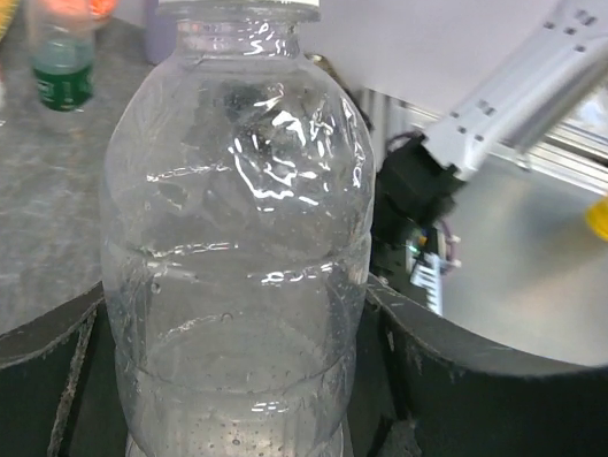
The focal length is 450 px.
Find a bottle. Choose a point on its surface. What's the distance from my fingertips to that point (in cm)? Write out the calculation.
Where the fingertips would meet: at (241, 266), depth ≈ 14.9 cm
Bottle: at (60, 15), depth ≈ 44.3 cm
Ahead = object depth − fingertip depth = 44.3 − 14.9 = 29.4 cm
Right of the fingertips ≈ -18.3 cm
Down from the fingertips ≈ -21.1 cm
Distance = √(ahead² + right² + down²) = √(29.4² + (-18.3)² + (-21.1)²) = 40.6 cm
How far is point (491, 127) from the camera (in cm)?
43.6
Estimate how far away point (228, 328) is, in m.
0.077
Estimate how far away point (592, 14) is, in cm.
38.3
